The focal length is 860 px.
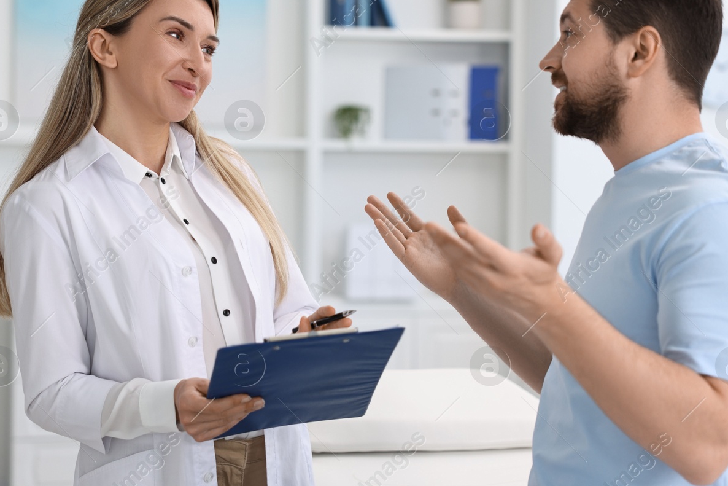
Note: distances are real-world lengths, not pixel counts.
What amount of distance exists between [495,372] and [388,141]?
1105 millimetres

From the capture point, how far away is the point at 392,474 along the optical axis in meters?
2.13

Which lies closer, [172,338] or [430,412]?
[172,338]

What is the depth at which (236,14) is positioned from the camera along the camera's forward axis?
3612 mm

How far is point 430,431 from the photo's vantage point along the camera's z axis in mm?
2280

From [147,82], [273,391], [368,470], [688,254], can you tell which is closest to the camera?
[688,254]

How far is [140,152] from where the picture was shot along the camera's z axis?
1491 mm

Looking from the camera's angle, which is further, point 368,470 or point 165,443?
point 368,470

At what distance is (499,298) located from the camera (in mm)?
928

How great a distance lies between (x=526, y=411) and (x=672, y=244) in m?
1.47

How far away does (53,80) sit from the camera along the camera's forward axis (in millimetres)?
3439

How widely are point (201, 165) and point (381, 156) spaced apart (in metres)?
2.29

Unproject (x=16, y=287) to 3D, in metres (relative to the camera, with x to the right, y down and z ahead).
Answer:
(-0.54, 0.07, 1.33)

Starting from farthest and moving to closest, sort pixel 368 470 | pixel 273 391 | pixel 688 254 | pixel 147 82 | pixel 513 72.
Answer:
pixel 513 72 > pixel 368 470 > pixel 147 82 > pixel 273 391 > pixel 688 254

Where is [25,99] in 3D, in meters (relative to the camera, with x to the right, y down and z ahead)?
(-1.36, -0.58, 3.46)

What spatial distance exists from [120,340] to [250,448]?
29 centimetres

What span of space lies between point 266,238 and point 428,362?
2174 millimetres

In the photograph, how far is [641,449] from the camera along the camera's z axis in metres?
1.07

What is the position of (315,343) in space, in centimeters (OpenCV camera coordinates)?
(-6, 13, 112)

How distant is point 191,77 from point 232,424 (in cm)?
60

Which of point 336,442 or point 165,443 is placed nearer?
point 165,443

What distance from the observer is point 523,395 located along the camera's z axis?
8.48ft

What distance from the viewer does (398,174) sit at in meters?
3.84
